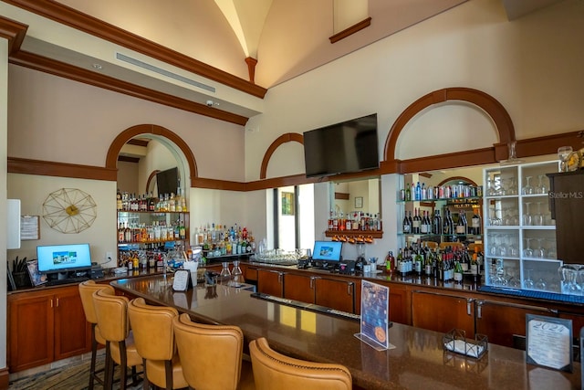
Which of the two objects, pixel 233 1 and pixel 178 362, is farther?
pixel 233 1

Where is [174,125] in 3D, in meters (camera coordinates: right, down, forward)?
(-1.95, -1.15, 5.61)

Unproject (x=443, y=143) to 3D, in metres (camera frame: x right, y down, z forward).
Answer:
(1.85, -0.62, 4.09)

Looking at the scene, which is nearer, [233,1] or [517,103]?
[517,103]

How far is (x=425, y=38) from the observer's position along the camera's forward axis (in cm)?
420

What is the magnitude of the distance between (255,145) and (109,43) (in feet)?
9.51

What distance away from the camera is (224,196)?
20.7ft

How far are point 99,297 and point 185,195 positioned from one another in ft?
11.5

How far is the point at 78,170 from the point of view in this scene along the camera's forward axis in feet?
14.5

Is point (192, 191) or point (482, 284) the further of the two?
point (192, 191)

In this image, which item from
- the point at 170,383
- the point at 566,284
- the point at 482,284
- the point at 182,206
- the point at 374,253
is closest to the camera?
the point at 170,383

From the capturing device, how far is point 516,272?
3.21 metres

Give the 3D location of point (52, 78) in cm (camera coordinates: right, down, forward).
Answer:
(-307, -149, 431)

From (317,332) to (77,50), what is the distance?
4.25 metres

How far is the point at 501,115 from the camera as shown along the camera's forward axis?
11.7 ft

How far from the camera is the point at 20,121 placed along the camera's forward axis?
403 centimetres

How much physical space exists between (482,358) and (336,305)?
2847 millimetres

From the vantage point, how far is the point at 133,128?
5.06m

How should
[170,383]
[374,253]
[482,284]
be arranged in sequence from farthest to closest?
[374,253], [482,284], [170,383]

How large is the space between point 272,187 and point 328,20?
9.48 ft

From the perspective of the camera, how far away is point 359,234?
472 centimetres

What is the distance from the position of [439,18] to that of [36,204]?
212 inches

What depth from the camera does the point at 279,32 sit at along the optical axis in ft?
20.1
